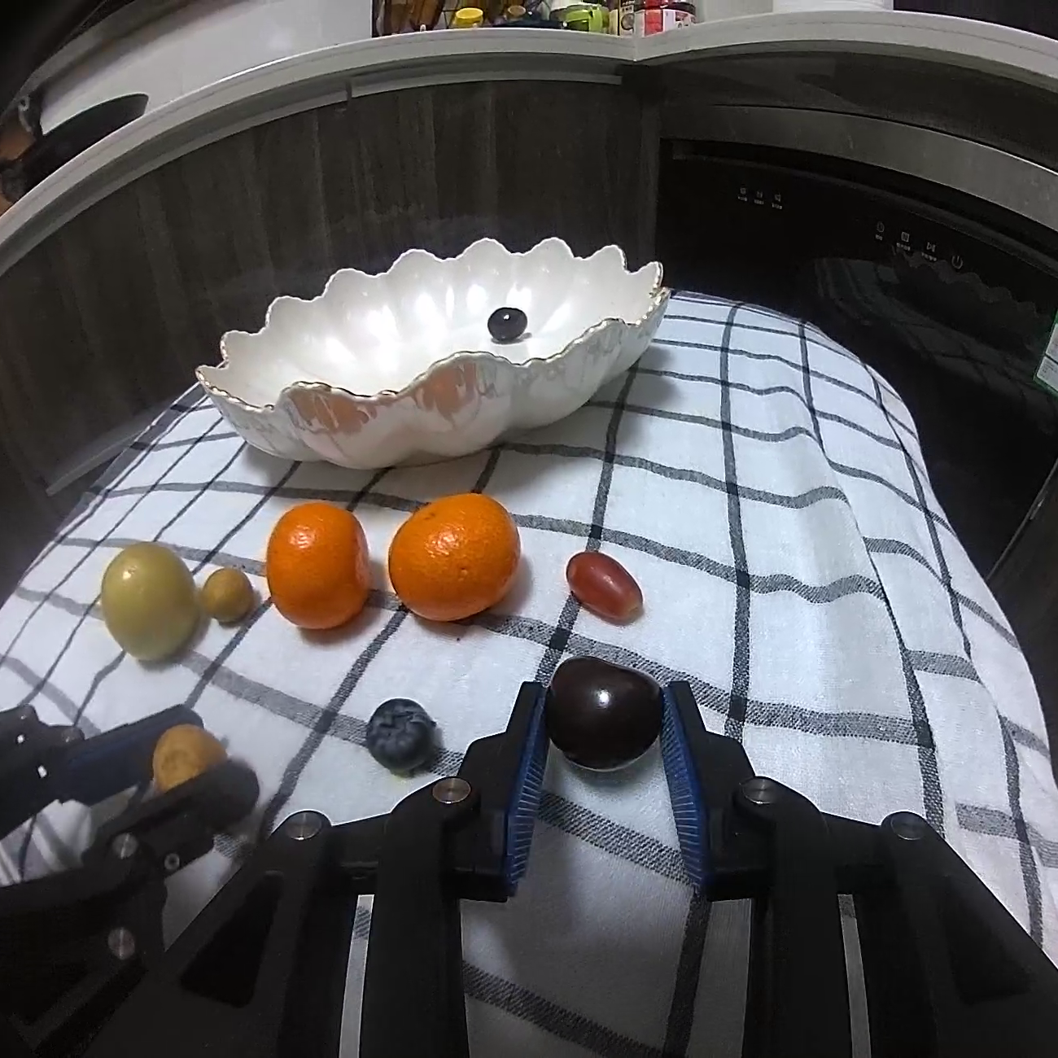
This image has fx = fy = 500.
A gripper closing on the dark cherry near (603,710) needs an opening of about 27 mm.
The white scalloped bowl appears at a camera distance of 316 mm.
From the viewpoint of this photo, the dark cherry near (603,710) is 109 mm away.
